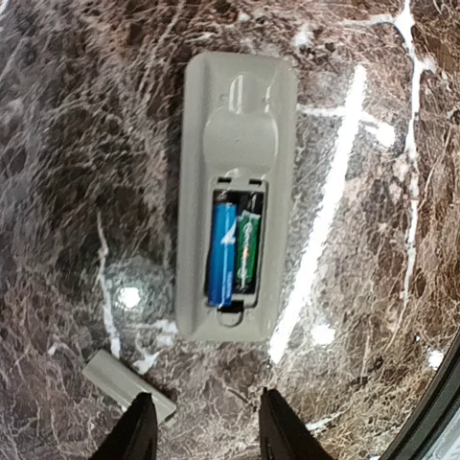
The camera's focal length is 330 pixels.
**Question:** Using the camera on the wrist, should the hand be nudged up or down to point right at the blue battery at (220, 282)?
a) up
b) down
**Answer:** a)

**Question:** How far away along the pointing direction is the blue battery from the gripper fingertips?
a) 5 centimetres
b) 23 centimetres
c) 2 centimetres
d) 11 centimetres
**Answer:** a)

